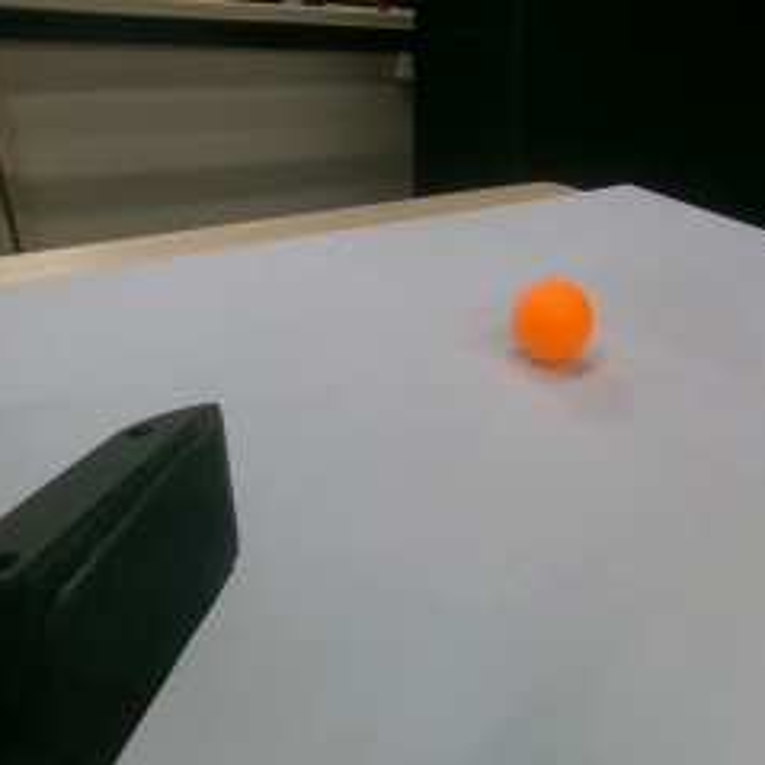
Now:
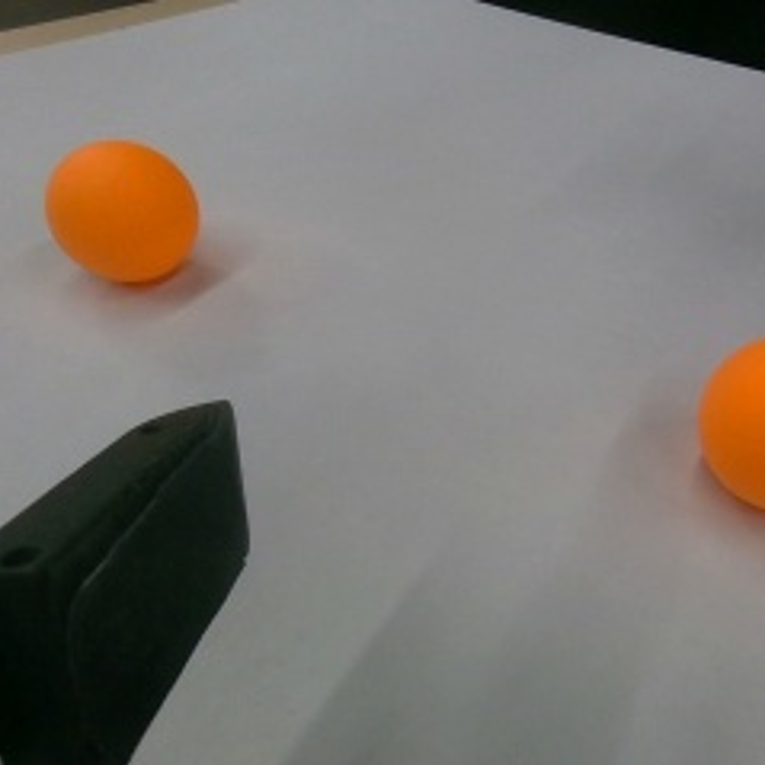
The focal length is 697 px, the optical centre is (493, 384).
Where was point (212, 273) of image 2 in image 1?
[590, 364]
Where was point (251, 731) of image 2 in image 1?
[674, 580]
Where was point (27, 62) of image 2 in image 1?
[433, 226]
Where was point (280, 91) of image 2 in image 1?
[594, 262]
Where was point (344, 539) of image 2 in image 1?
[703, 510]
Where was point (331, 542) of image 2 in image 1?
[695, 510]
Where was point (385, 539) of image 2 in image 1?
[727, 515]
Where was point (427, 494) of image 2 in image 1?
[746, 499]
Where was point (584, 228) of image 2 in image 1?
out of view
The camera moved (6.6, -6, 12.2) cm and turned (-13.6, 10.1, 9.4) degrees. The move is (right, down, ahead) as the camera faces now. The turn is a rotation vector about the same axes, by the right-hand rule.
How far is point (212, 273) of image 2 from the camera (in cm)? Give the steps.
Same point in image 1: (590, 364)
Lens distortion: small
Without the rotation = (590, 364) rotated by (13.6, -10.1, -9.4) degrees = (449, 189)
Shift in x = 449 - 212 = 237 px
Pixels from centre = 449 - 493 = -44 px
Depth = (focal length × move right - pixels from centre × move ahead) / shift = (697 × 6.6 - (-44) × 12.2) / 237 = (4600.2 - (-536.8)) / 237 = 5137 / 237 = 21.7 cm
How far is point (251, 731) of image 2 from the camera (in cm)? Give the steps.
Same point in image 1: (674, 580)
Lens distortion: small
Without the rotation = (674, 580) rotated by (13.6, -10.1, -9.4) degrees = (558, 387)
Shift in y = 387 - 731 = -344 px
Pixels from centre = 387 - 384 = 3 px
Depth = (focal length × move down - pixels from centre × move ahead) / shift = (697 × (-6) - 3 × 12.2) / (-344) = (-4182 - 36.6) / (-344) = -4218.6 / (-344) = 12.3 cm
